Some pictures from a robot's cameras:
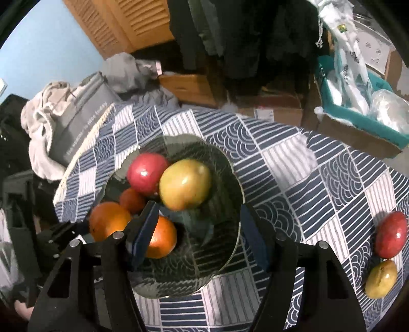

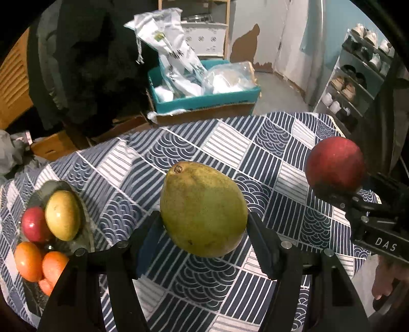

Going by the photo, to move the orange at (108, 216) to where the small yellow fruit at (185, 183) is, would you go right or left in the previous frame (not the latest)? Right
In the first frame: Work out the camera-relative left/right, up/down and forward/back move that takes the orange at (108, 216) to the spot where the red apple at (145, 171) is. Right 2.5cm / up 4.8cm / forward 6.5cm
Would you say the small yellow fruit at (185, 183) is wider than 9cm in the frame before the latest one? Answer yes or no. No
